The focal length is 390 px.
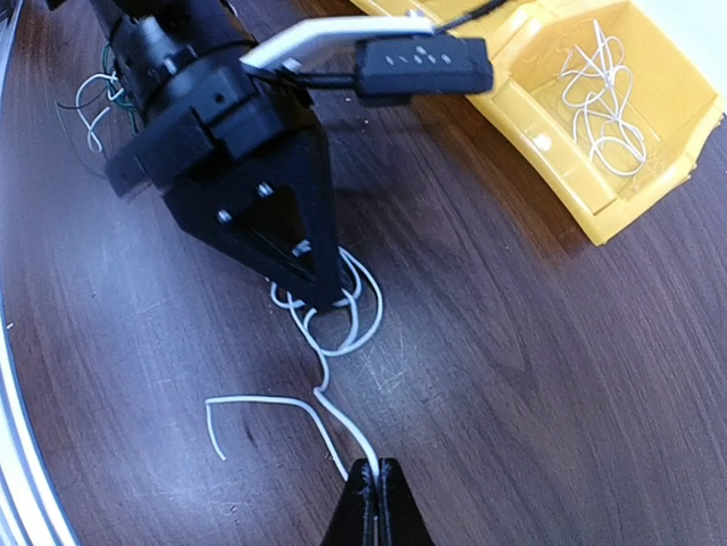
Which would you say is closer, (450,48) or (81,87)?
(450,48)

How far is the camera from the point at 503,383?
7.50 inches

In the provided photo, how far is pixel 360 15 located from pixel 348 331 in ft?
0.805

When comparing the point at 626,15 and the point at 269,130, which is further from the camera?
the point at 626,15

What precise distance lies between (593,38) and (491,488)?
1.012 feet

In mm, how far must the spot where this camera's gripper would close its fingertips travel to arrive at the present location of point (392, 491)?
21

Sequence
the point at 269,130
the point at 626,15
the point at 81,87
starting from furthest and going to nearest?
the point at 81,87 > the point at 626,15 > the point at 269,130

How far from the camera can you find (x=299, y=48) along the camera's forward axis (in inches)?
4.69

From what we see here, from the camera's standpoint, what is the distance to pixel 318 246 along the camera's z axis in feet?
0.475

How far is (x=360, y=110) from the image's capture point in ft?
0.765

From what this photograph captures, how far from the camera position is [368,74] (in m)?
0.125

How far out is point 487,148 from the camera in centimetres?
23.3

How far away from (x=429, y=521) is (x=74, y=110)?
36.6 centimetres

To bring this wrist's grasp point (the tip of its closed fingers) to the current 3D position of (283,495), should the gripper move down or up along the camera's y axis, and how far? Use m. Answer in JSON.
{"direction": "down", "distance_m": 0.057}

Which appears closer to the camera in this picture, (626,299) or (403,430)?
(403,430)

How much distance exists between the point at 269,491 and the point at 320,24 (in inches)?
8.04

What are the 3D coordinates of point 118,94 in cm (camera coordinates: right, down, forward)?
(-18.4, -12.9, 22.2)

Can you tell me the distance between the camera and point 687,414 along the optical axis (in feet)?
0.626

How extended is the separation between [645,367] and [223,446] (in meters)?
0.254

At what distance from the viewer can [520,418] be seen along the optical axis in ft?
0.610

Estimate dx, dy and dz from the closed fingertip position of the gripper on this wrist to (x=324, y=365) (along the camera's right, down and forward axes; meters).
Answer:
(-0.024, -0.007, 0.095)

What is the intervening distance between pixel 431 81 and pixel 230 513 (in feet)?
0.704

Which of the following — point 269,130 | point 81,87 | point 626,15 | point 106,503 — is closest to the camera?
point 269,130

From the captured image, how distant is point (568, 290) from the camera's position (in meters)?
0.209

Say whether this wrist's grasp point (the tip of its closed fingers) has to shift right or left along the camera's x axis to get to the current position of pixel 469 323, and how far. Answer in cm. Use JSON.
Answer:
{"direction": "right", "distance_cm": 5.2}

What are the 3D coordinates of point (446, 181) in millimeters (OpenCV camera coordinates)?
(46, -53, 223)

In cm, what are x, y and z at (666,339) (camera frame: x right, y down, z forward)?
(20.2, 4.7, 20.5)
